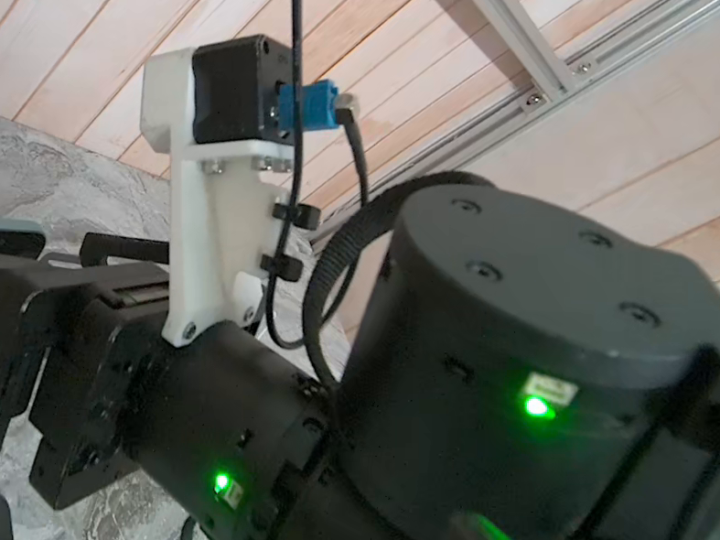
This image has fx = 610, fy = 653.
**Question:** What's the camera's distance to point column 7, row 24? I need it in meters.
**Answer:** 0.449

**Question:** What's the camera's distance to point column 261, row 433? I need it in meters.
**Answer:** 0.185

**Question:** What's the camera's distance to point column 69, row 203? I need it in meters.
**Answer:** 0.535

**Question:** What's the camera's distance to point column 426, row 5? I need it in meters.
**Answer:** 0.697

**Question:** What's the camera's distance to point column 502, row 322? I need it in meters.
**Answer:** 0.130

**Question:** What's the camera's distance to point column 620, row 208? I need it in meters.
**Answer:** 0.878

